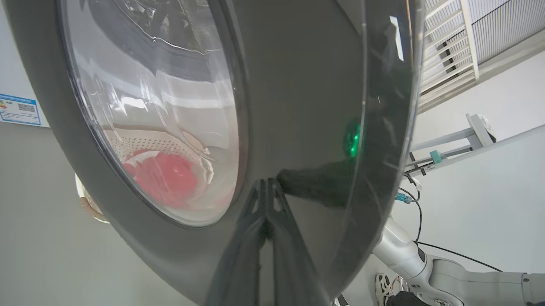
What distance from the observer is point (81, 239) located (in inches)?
17.49

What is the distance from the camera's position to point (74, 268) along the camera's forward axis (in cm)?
41.8

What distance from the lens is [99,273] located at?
44.0cm

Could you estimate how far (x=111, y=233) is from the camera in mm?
483

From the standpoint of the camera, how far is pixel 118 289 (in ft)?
1.470

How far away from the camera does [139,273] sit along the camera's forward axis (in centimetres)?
48.4

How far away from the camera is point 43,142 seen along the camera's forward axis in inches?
18.25

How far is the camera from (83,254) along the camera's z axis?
17.19 inches

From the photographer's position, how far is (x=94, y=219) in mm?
475
